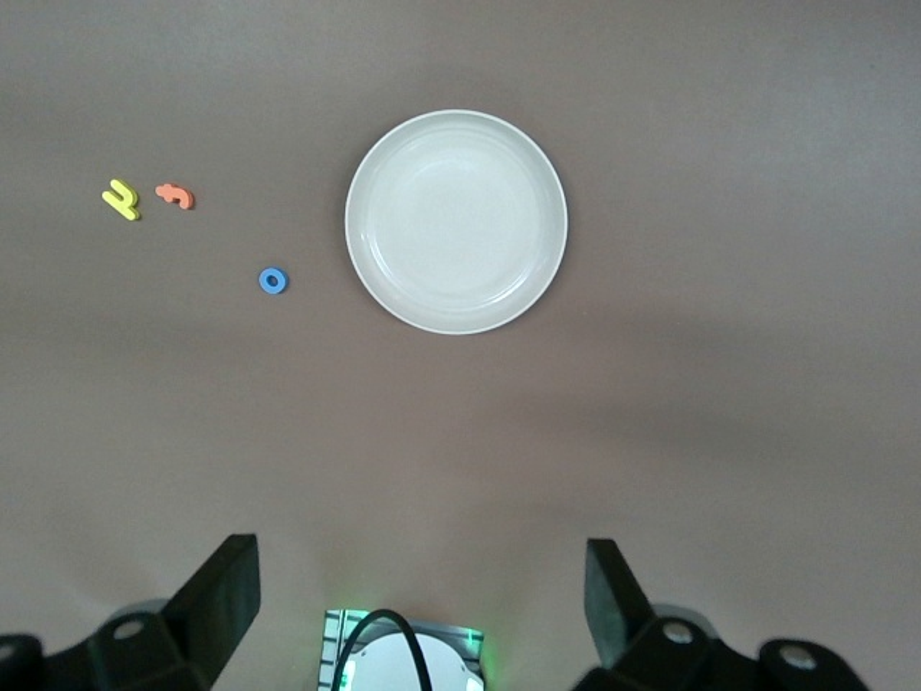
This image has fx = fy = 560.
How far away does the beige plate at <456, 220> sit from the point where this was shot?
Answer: Approx. 51.6 cm
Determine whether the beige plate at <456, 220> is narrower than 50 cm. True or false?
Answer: True
